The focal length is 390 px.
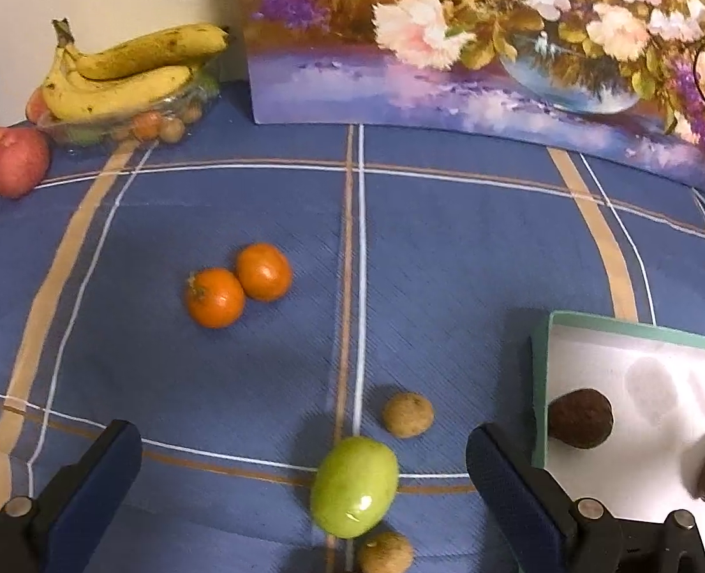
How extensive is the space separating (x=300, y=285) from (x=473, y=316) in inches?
4.37

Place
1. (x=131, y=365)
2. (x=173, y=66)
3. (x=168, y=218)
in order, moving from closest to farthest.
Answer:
1. (x=131, y=365)
2. (x=168, y=218)
3. (x=173, y=66)

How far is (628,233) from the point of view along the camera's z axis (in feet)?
0.941

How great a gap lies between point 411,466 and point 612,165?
1.239ft

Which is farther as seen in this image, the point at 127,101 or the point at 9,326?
the point at 127,101

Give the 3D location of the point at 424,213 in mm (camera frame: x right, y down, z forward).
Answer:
(54, -53, 282)

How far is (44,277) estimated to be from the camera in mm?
240

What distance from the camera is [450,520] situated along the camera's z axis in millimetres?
176

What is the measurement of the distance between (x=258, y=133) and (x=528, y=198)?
0.244 metres

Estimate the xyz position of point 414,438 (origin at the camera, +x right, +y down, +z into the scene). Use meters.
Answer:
(0.035, 0.082, 0.200)

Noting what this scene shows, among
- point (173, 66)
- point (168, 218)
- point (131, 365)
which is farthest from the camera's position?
point (173, 66)

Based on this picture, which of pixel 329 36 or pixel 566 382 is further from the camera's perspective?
pixel 329 36

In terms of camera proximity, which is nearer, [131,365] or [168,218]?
[131,365]

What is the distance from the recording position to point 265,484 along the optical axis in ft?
0.598

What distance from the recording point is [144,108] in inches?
11.49

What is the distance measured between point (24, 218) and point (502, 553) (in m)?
0.468

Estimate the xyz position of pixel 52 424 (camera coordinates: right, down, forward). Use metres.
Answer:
(-0.188, 0.087, 0.183)

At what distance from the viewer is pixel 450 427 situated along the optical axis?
8.03 inches

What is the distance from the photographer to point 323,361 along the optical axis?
22.1cm

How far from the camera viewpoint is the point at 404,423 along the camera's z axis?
0.188m

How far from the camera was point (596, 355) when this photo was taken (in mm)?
228

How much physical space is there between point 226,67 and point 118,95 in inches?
5.54

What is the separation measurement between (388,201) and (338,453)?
0.186 m
